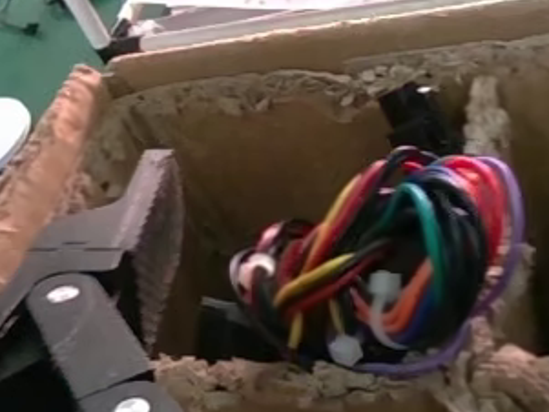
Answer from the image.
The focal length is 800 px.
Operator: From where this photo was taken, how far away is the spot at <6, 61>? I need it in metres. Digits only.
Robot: 2.55
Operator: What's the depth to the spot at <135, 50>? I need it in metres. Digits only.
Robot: 1.21
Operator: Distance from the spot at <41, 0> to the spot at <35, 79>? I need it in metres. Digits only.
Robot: 0.49
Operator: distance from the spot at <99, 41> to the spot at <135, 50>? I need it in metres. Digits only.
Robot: 0.06
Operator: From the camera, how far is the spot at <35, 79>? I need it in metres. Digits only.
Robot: 2.42
